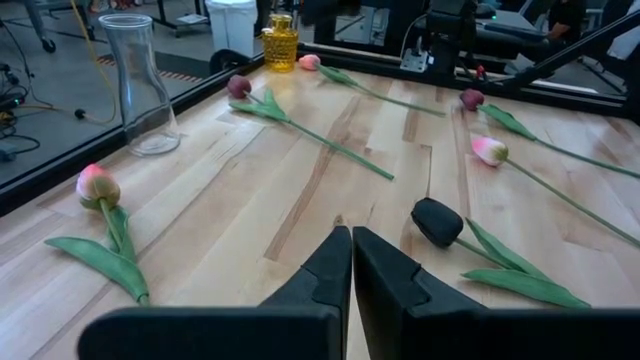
**Forward gap along the approach axis between gripper tips and the pink tulip at x=490, y=149? Measure in cm. Round it. Spell it out.**
Thirty centimetres.

**In a straight line, how far is the dark bud at x=436, y=219 from the fingertips? Measure in cm. Round it. Spell it out.**
Twenty centimetres.

